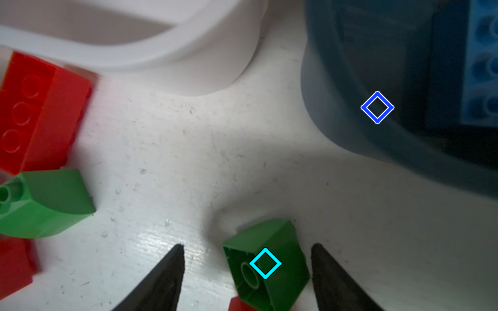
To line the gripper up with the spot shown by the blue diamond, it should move 0.032 meters right and 0.078 meters up.
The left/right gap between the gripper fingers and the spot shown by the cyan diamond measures 0.009 meters right.
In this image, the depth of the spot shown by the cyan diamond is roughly 0.079 meters.
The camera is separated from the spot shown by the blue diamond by 0.042 meters.
